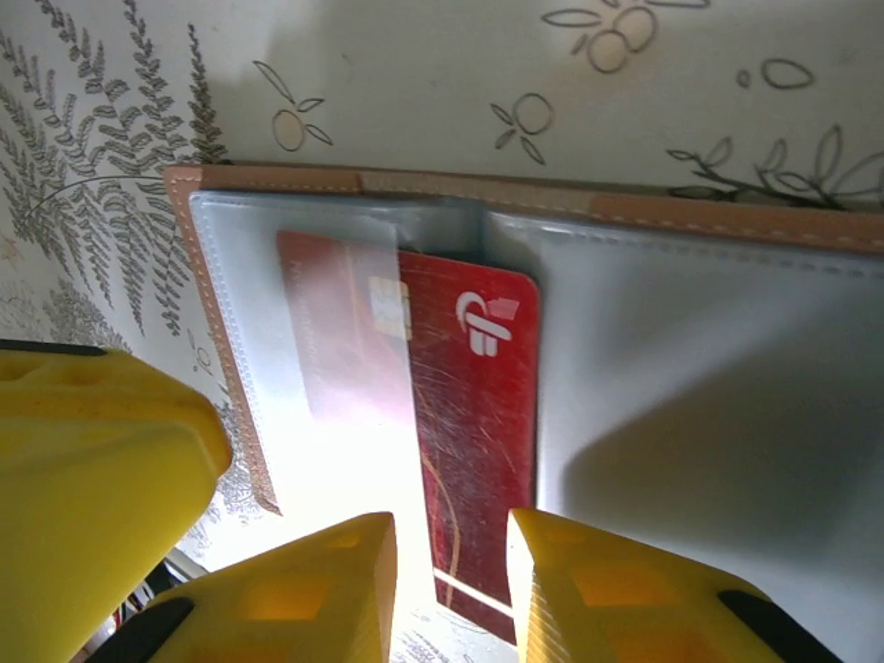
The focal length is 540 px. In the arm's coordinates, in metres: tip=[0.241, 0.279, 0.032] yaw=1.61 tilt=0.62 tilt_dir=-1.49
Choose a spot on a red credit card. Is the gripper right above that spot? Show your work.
Red credit card: at (475, 416)
Spot straight below the gripper: (484, 499)
Error right in the picture ≈ -0.001 m
Error up in the picture ≈ 0.019 m
Picture right, in the arm's axes = (cos(yaw), sin(yaw)) = (cos(1.61), sin(1.61)) = (-0.039, 0.999)
Picture up, in the arm's axes = (-sin(yaw), cos(yaw)) = (-0.999, -0.039)
Move = error right · picture right + error up · picture up = -0.001 · (-0.039, 0.999) + 0.019 · (-0.999, -0.039) = (-0.019, -0.002) m
Target = tip + move = (0.241, 0.279) + (-0.019, -0.002) = (0.222, 0.277) m
Length of the move = √((-0.019)² + (-0.002)²) = 0.019 m
Lined up (within 0.02 m)? 0.019 < 0.02, so yes
